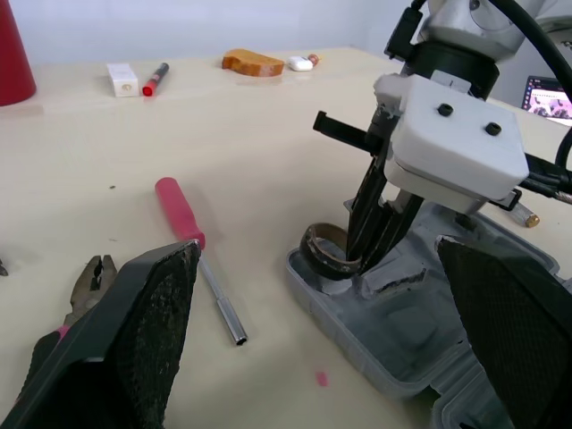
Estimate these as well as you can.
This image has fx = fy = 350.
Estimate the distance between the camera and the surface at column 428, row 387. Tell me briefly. 193 mm or so.
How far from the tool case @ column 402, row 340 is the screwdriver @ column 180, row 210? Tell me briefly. Approximately 183 mm.
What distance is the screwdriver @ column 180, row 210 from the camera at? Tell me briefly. I'd estimate 275 mm.
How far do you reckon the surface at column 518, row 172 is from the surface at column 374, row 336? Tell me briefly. That's roughly 137 mm.
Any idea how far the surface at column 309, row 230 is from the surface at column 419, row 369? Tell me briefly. Around 107 mm, point to point.
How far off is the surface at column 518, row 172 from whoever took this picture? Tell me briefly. It's about 114 mm away.
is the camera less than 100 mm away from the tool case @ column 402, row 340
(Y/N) N
